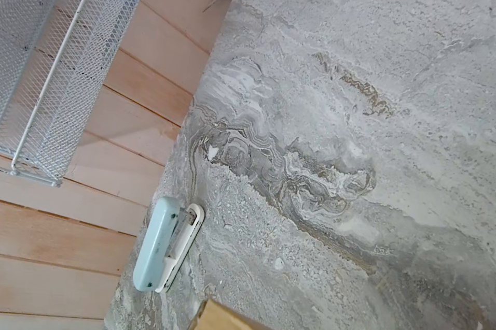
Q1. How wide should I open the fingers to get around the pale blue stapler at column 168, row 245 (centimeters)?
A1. Just about 5 centimeters.

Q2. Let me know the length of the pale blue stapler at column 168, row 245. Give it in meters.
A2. I'd put the pale blue stapler at column 168, row 245 at 0.10 meters.

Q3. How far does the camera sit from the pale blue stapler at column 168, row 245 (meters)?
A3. I'd estimate 0.40 meters.

